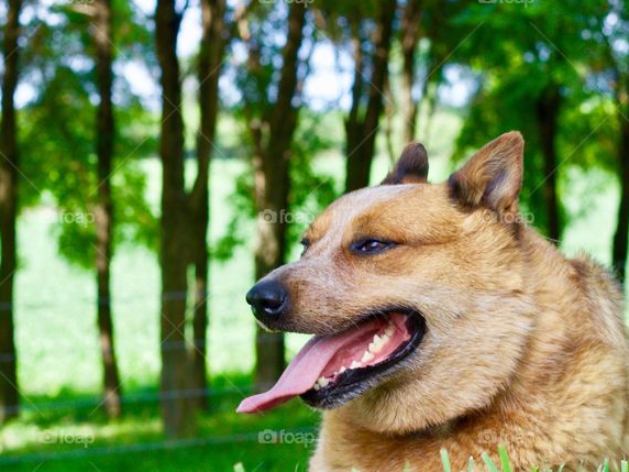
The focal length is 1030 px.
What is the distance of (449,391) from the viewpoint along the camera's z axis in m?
3.35

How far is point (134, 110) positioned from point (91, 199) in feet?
12.3

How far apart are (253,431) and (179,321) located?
1429mm

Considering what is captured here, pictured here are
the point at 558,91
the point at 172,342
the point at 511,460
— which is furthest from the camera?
the point at 558,91

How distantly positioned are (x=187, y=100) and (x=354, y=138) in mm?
3159

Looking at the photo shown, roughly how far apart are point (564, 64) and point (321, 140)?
6852 millimetres

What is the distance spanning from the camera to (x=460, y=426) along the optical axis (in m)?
3.39

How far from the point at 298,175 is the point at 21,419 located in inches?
242

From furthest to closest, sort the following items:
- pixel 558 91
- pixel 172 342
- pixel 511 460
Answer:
1. pixel 558 91
2. pixel 172 342
3. pixel 511 460

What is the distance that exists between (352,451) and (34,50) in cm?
1325

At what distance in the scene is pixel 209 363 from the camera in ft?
57.1

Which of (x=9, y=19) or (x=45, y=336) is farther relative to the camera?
(x=45, y=336)

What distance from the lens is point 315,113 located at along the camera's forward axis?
55.3 feet

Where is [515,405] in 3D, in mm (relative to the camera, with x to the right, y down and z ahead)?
(643, 544, 3329)

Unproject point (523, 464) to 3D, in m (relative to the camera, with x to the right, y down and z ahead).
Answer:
(0.65, 0.71, 3.22)

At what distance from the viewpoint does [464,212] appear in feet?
11.6

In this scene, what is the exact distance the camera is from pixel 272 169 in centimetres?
1320

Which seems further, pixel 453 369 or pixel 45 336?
pixel 45 336

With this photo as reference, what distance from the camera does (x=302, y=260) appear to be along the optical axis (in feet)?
11.7

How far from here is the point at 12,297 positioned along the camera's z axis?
49.0 feet

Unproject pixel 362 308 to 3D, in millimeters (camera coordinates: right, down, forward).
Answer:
(157, 239, 3393)

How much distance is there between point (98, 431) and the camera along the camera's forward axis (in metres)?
12.4

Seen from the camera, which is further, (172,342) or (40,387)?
(40,387)
